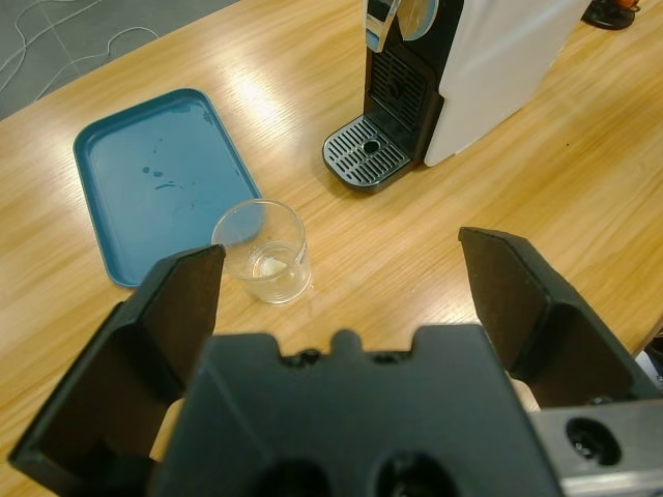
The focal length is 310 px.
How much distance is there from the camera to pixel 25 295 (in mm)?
308

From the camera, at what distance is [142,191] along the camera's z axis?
1.150 ft

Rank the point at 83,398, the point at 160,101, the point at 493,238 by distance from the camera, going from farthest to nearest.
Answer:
1. the point at 160,101
2. the point at 493,238
3. the point at 83,398

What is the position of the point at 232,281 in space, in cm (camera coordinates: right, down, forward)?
(-10.9, 1.3, 31.6)

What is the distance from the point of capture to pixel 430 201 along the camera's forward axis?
34.6cm

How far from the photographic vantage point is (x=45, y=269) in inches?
12.50

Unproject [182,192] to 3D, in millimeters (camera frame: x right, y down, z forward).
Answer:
(-177, -87, 350)

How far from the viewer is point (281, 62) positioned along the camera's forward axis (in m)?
0.425

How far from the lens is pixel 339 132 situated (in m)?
0.350

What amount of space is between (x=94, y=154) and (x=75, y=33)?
6.645ft

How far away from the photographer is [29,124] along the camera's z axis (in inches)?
15.28

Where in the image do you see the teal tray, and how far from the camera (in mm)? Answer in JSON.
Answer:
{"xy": [156, 186], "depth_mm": 353}

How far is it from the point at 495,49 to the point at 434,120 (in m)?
0.069

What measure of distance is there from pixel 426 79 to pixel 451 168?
0.130m

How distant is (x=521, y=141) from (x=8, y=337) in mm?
598

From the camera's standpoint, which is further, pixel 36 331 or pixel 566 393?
pixel 36 331

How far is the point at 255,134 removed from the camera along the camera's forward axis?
0.381 m

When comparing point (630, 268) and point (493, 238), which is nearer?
point (493, 238)

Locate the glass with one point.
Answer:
(264, 252)
